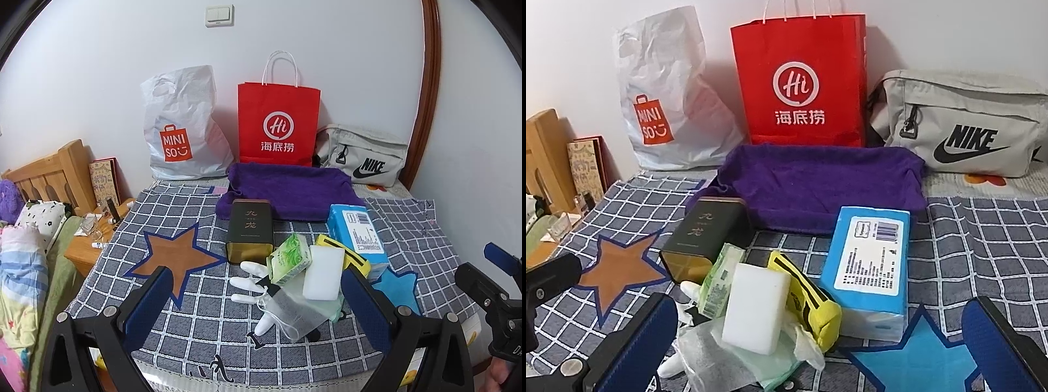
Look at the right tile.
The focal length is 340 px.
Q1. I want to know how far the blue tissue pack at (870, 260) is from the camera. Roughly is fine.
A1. 0.35 metres.

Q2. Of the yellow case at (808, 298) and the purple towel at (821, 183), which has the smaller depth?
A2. The yellow case.

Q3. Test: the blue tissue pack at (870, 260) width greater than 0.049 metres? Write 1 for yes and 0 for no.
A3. 1

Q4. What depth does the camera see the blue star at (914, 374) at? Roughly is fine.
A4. 0.29 metres.

